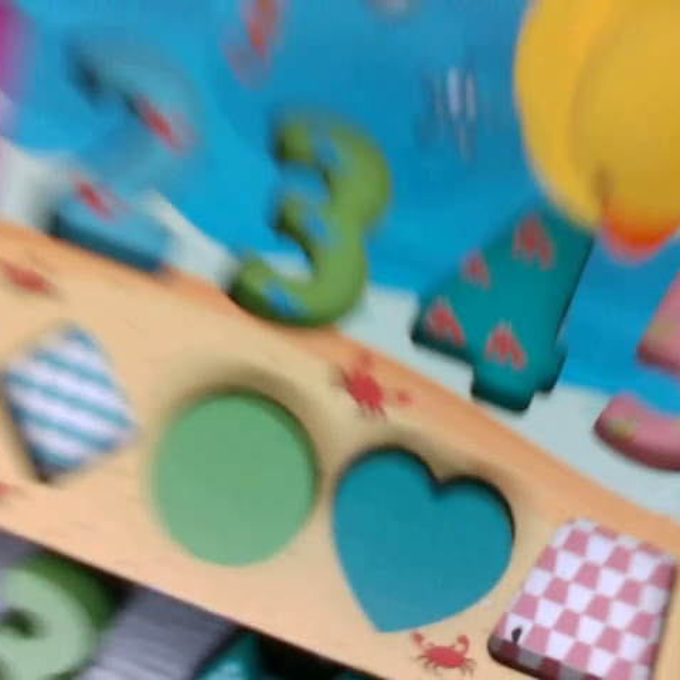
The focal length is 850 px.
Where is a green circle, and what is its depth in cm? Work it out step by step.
Location: (237, 471)
Endpoints: (235, 393), (235, 564)
Apparent size = 564 - 393 = 171 px
Real size: about 3.5 cm
Depth = focal length * real size / apparent size = 850 * 3.5 / 171 = 17.4 cm
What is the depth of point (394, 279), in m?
0.165
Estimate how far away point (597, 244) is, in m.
0.161
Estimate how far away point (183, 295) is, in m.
0.169
